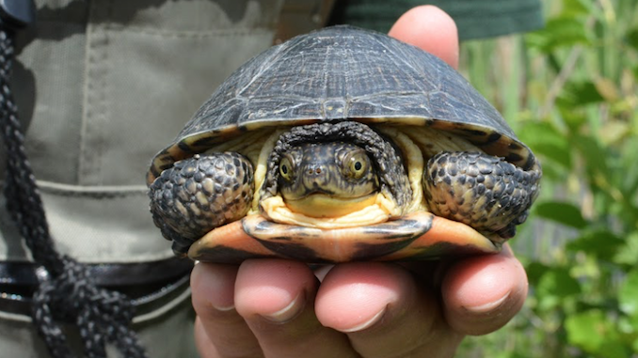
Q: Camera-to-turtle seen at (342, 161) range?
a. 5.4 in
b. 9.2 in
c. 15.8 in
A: b
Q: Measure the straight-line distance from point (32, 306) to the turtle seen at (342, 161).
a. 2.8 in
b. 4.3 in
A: b
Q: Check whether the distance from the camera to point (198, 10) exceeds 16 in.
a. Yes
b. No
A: b
